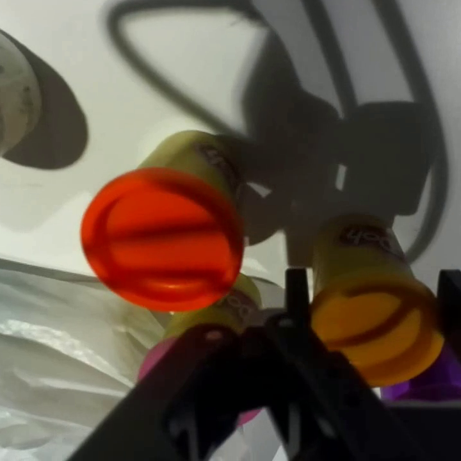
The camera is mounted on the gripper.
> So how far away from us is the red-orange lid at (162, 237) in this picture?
15.0 cm
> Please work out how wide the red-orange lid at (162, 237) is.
5.0 cm
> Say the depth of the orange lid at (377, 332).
16.3 cm
